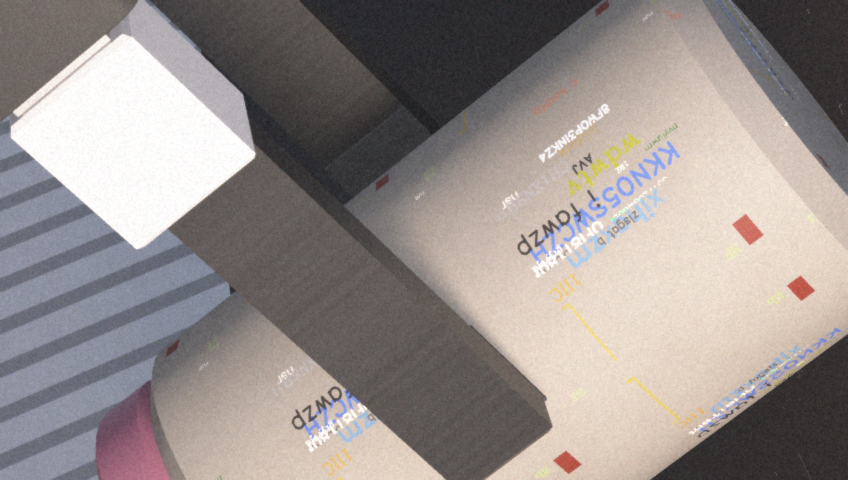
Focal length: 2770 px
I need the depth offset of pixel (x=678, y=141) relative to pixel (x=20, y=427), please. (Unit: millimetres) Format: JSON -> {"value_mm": -1650}
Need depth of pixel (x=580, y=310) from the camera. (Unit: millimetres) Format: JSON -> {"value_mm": 507}
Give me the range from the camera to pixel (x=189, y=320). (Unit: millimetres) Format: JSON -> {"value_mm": 2231}
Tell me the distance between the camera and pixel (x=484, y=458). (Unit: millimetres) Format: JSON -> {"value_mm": 503}
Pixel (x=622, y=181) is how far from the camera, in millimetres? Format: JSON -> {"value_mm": 504}
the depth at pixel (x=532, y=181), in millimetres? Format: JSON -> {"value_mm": 511}
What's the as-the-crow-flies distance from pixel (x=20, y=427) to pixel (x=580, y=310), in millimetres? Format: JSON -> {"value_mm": 1684}
